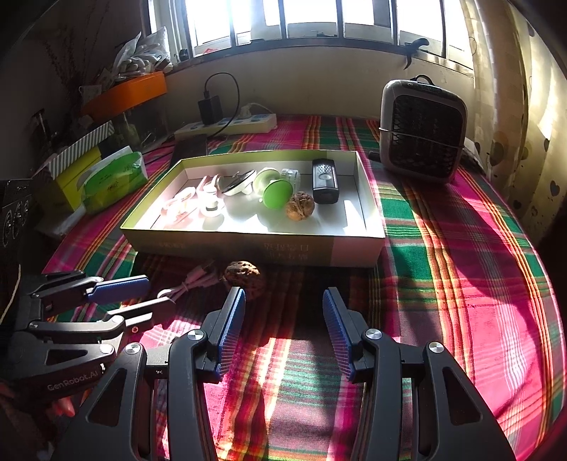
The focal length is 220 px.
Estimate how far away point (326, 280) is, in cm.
16.2
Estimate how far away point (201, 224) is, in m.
0.221
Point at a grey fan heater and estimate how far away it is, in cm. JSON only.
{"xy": [422, 131], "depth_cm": 20.2}
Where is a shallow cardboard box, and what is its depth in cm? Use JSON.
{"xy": [369, 199], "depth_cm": 18.6}
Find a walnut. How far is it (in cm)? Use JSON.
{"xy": [300, 206], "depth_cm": 19.5}
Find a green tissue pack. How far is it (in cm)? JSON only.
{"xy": [113, 181], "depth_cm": 27.7}
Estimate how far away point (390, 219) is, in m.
0.203
